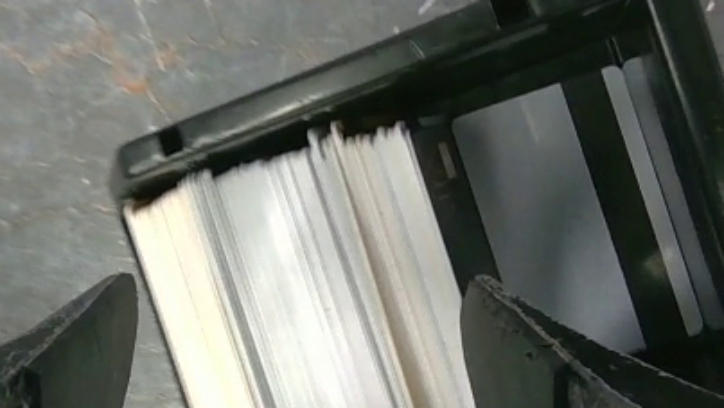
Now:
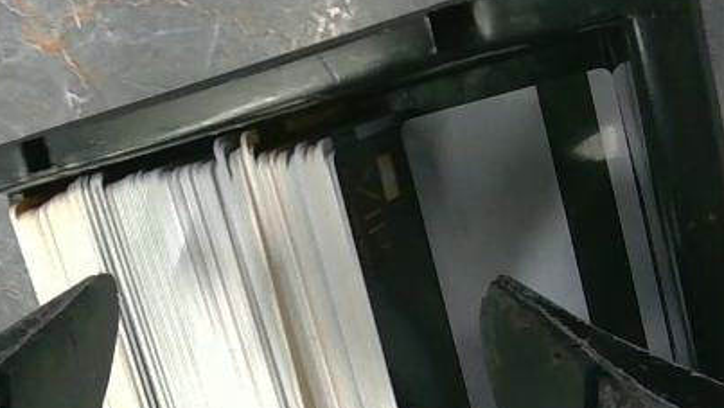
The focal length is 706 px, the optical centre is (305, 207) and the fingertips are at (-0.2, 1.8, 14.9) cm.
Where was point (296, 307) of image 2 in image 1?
[384, 266]
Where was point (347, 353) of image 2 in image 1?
[429, 299]
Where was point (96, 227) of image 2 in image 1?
[205, 215]
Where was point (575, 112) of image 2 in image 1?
[595, 103]
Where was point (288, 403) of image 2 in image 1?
[380, 354]
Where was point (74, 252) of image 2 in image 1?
[186, 240]
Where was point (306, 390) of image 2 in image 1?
[397, 340]
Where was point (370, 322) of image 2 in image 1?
[449, 271]
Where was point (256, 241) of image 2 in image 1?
[347, 211]
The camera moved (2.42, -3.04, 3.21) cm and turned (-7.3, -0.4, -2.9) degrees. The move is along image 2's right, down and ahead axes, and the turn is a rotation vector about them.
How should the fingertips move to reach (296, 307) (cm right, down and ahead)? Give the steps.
Same point in image 1: (384, 266)
Lens distortion: small
Corrected for the turn = (384, 266) rotated by (7.3, 0.4, 2.9) degrees = (388, 180)
Disparity in y = 180 − 307 = -127 px
Pixels from centre = 180 − 207 = -27 px
Depth = (focal length × move down − pixels from centre × move ahead) / disparity = (706 × (-3.04) − (-27) × 3.21) / (-127) = (-2146.24 − (-86.67)) / (-127) = -2059.57 / (-127) = 16.2 cm
Right of the camera = (x − centre x) × depth / focal length = (296 − 305) × 16.2 / 706 = -0.2 cm
Down from the camera = (y − centre y) × depth / focal length = (307 − 207) × 16.2 / 706 = 2.3 cm
From the fingertips = (right, down, depth) − fingertips = (-0.2, 2.3, 16.2) − (-0.2, 1.8, 14.9) = (0.0, 0.5, 1.3) cm
Between the fingers? maybe
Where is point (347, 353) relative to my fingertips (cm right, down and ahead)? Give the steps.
Same point in image 1: (429, 299)
Lens distortion: small
Corrected for the turn = (429, 299) rotated by (7.3, 0.4, 2.9) degrees = (430, 215)
Disparity in y = 215 − 353 = -138 px
Pixels from centre = 215 − 207 = 8 px
Depth = (focal length × move down − pixels from centre × move ahead) / disparity = (706 × (-3.04) − 8 × 3.21) / (-138) = (-2146.24 − 25.68) / (-138) = -2171.92 / (-138) = 15.7 cm
Right of the camera = (x − centre x) × depth / focal length = (347 − 305) × 15.7 / 706 = 0.9 cm
Down from the camera = (y − centre y) × depth / focal length = (353 − 207) × 15.7 / 706 = 3.2 cm
From the fingertips = (right, down, depth) − fingertips = (0.9, 3.2, 15.7) − (-0.2, 1.8, 14.9) = (1.1, 1.4, 0.8) cm
Between the fingers? maybe
